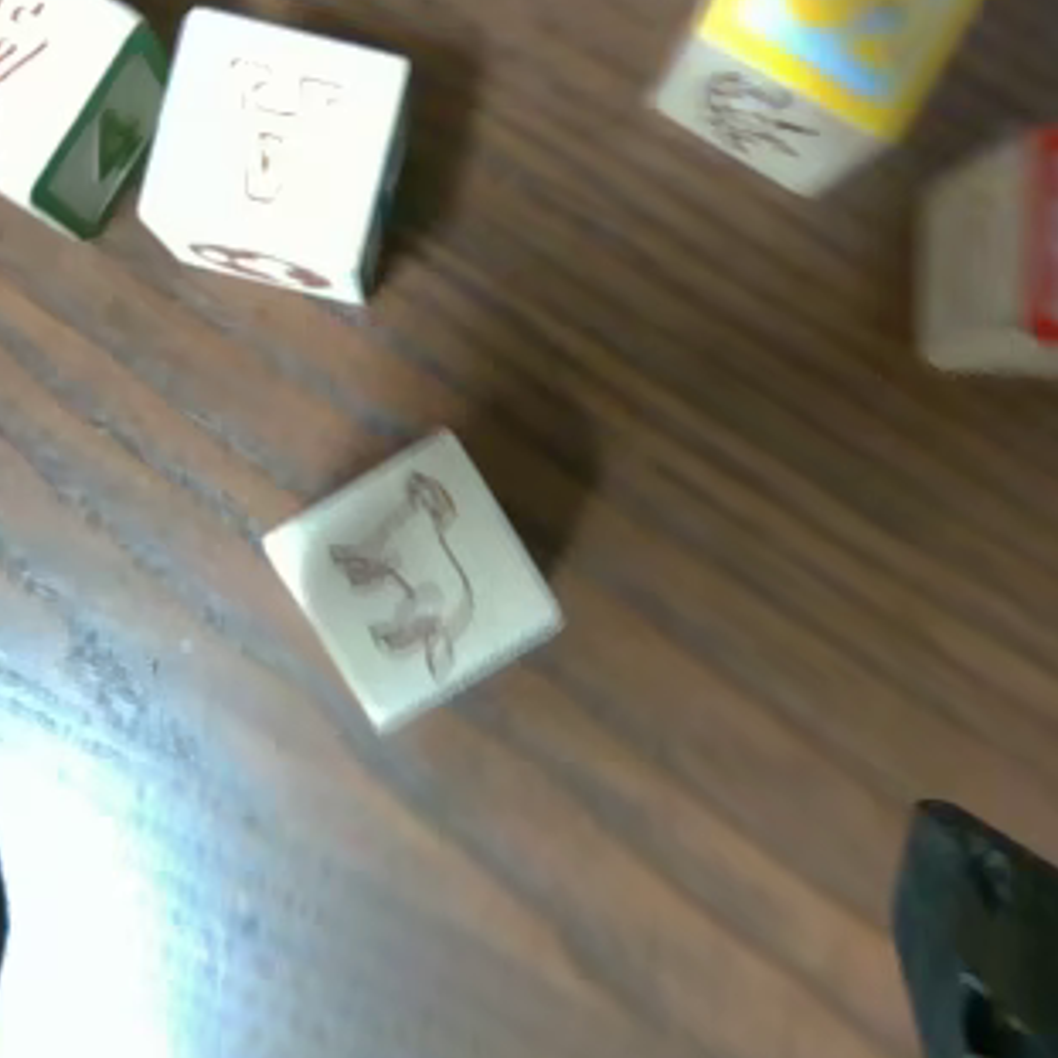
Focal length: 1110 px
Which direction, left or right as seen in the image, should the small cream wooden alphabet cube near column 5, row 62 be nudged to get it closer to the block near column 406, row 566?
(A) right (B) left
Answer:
A
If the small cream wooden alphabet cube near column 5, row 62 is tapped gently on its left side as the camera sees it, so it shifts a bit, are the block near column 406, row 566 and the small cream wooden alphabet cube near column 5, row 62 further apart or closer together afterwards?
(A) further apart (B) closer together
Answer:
B
